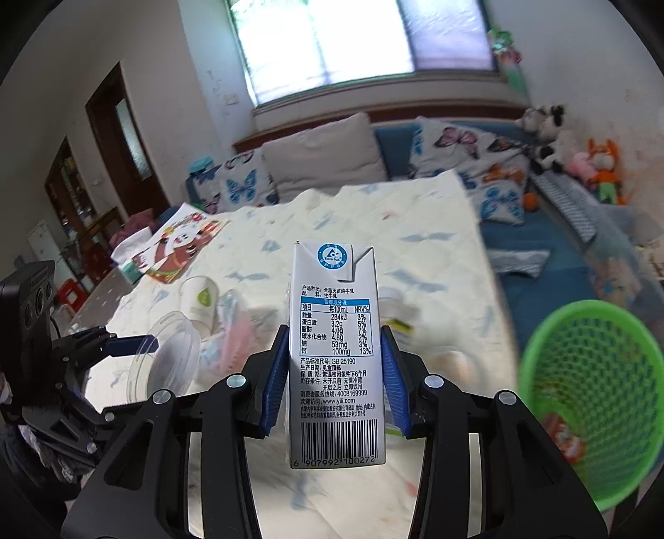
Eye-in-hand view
Operator: For the point at x=155, y=261 and the point at x=472, y=353, which is farther from the camera? Answer in a sentence.
Robot: In terms of distance to the camera, between the point at x=155, y=261 and the point at x=472, y=353 the larger belongs to the point at x=155, y=261.
Operator: The point at x=526, y=360 is how far from the camera, in centimeters? Answer in a sentence.
Robot: The camera sees the point at x=526, y=360 at a depth of 19.4 centimeters.
Operator: Is the point at x=354, y=64 more remote from the camera than the point at x=484, y=134? Reply YES or NO.
Robot: YES
Operator: Estimate how far from the lens the point at x=203, y=197 is. Give it in centimeters. Answer in a sentence.
Robot: In camera coordinates, the point at x=203, y=197 has a depth of 143.2 centimeters.
Operator: How far would I have to move to get from the point at x=472, y=353 to the point at x=203, y=197 in a straight line, in centimeters? Answer in a sentence.
Robot: The segment joining the point at x=472, y=353 and the point at x=203, y=197 has a length of 163.9 centimeters.
Operator: If I'm looking through this camera, how far away is the point at x=299, y=107, in centimeters? Answer in a sentence.
Robot: From the viewpoint of this photo, the point at x=299, y=107 is 171.2 centimeters away.
